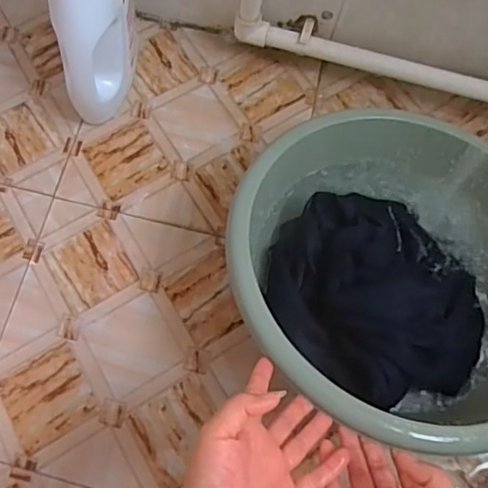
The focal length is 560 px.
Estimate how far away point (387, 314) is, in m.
0.527
